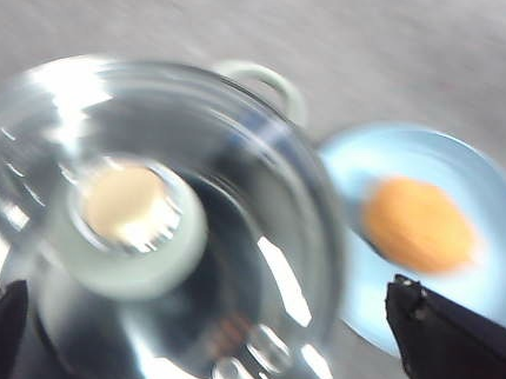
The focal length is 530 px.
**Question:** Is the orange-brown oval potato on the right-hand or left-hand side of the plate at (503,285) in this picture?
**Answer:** left

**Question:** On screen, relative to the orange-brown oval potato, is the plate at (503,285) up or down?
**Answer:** down

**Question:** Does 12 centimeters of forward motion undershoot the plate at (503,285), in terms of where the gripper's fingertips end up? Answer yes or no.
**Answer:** Yes

